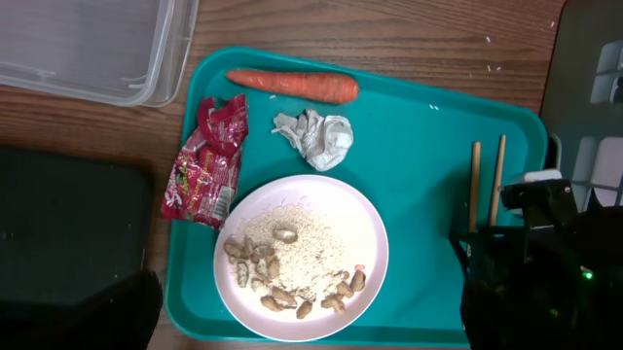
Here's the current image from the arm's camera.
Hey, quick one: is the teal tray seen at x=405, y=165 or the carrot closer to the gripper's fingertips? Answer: carrot
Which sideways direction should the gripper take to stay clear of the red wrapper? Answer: right
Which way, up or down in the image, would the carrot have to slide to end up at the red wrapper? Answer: down
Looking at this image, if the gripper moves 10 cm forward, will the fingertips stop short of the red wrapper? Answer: yes
